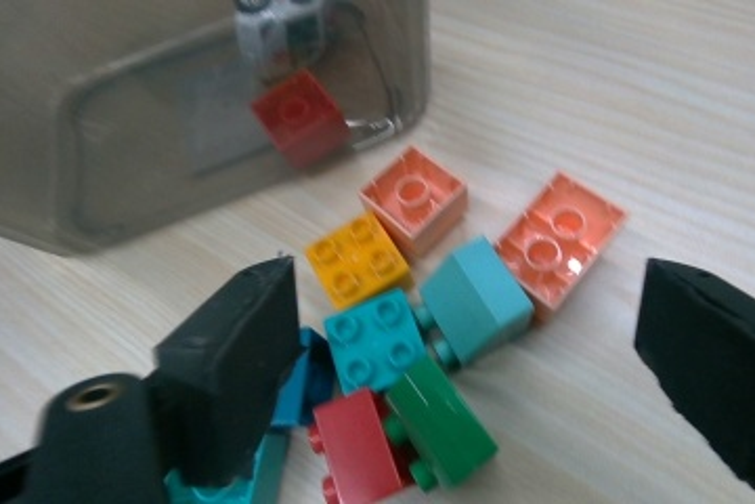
For this image, determine the depth of the turquoise brick @ column 374, row 334. Use cm. Digits only.
Answer: 16.2
To pick up the yellow brick @ column 357, row 263, how wide is it across, in cm? Digits only.
Answer: 3.0
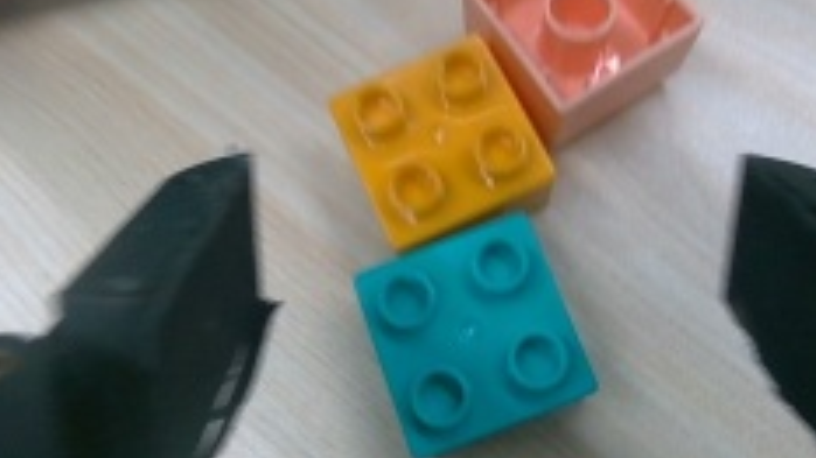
For this image, determine the depth of the pink-orange brick @ column 586, row 26. Use cm. Digits only.
Answer: 14.4
To pick up the teal square brick @ column 478, row 351, how wide is it across, in cm? Digits only.
Answer: 3.1
